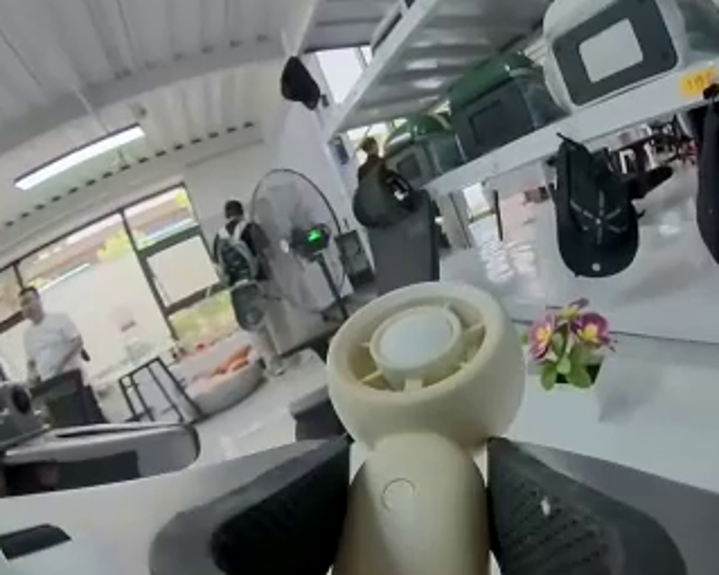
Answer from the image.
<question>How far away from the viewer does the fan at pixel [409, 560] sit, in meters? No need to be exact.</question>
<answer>around 0.07 m</answer>
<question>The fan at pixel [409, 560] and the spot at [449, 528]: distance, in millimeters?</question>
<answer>around 13 mm</answer>
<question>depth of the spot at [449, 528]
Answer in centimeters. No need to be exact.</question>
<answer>around 8 cm</answer>
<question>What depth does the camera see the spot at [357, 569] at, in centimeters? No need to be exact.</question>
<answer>around 8 cm</answer>
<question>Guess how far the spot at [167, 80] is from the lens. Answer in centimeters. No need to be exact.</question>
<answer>around 235 cm</answer>
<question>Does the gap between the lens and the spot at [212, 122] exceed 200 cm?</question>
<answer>yes</answer>
